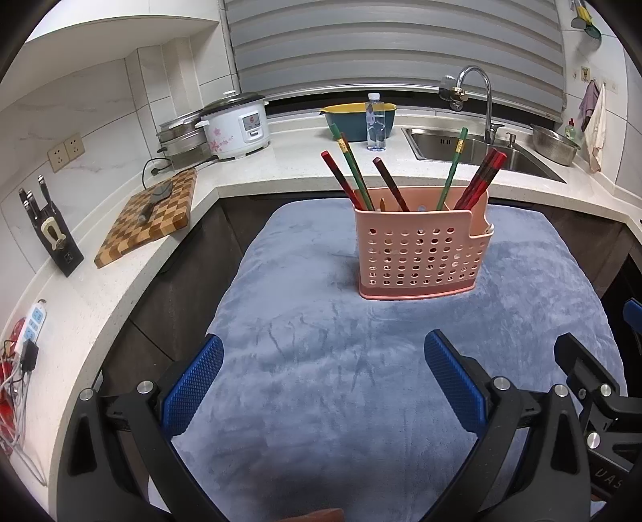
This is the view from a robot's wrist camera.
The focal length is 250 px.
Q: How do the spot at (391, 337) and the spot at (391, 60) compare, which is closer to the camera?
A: The spot at (391, 337).
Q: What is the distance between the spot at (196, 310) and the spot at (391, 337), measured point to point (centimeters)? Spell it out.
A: Fifty-two centimetres.
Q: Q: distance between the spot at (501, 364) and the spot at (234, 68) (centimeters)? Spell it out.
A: One hundred thirty-nine centimetres.
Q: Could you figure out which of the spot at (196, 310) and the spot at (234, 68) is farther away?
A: The spot at (234, 68).
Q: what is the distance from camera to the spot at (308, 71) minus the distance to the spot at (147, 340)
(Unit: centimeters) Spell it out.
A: Forty-five centimetres.
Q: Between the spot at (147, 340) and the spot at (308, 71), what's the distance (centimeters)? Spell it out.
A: One hundred sixteen centimetres.
